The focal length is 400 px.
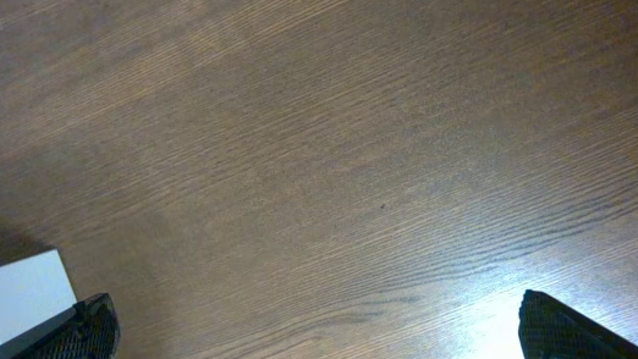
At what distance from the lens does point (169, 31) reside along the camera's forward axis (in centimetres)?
36.3

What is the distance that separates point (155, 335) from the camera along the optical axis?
1.222 ft

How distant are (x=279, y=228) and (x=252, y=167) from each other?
6.1 centimetres

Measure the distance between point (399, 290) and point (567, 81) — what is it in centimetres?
24.0

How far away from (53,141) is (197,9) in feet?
0.613

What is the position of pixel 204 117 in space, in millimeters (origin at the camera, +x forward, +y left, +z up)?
(364, 106, 57)

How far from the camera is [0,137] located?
0.370 metres

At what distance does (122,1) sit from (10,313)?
0.932ft

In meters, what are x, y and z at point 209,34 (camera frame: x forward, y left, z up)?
(0.362, 0.102, 0.134)

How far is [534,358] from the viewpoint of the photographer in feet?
0.297

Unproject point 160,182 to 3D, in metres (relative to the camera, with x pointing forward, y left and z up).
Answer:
(0.368, 0.149, -0.003)

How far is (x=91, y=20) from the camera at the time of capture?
364mm

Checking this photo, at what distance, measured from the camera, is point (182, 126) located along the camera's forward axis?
1.198ft

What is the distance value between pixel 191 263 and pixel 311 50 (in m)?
0.226

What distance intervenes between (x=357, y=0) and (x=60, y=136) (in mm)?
307

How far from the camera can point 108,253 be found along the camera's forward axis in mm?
371

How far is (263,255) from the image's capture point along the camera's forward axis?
1.204ft

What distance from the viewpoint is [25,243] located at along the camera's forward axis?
1.224 feet
